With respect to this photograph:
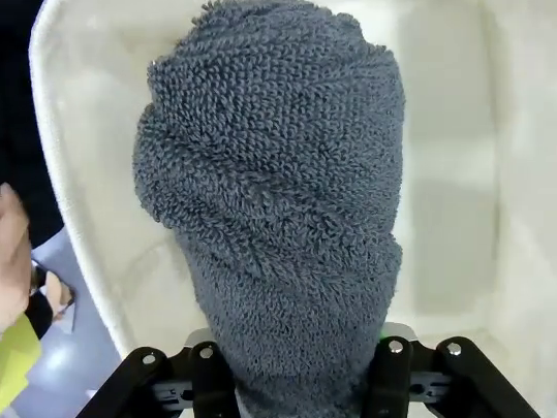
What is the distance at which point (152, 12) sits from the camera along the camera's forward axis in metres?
0.154

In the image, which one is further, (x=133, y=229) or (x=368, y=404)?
(x=133, y=229)

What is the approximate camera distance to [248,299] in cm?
9.1

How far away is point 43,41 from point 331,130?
0.118 meters

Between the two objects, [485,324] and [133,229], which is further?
[485,324]

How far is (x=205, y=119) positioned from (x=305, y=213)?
31 mm

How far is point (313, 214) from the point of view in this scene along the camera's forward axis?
8.4cm

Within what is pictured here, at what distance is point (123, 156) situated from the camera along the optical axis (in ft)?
0.550

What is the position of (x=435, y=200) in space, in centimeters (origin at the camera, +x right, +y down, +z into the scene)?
(10.6, -0.5, 23.7)

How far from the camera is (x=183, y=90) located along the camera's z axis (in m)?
0.079

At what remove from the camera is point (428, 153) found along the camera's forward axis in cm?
22.7

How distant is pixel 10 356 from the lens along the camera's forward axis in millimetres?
1039

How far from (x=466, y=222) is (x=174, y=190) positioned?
8.60 inches

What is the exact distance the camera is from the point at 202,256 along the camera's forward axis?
0.091m

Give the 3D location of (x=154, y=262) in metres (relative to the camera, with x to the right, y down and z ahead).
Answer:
(-0.067, 0.029, 0.194)

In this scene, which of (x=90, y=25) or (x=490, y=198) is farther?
(x=490, y=198)

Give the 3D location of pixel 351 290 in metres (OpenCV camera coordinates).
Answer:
(0.018, 0.020, 0.091)

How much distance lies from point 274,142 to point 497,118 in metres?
0.195

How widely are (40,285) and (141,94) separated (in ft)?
5.788

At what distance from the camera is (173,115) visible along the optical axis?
82mm

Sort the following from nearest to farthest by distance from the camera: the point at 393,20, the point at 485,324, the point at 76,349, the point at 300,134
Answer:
the point at 300,134, the point at 393,20, the point at 485,324, the point at 76,349

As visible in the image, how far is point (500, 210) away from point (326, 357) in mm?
196

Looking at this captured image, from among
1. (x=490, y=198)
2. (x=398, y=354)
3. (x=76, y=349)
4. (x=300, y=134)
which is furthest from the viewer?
(x=76, y=349)
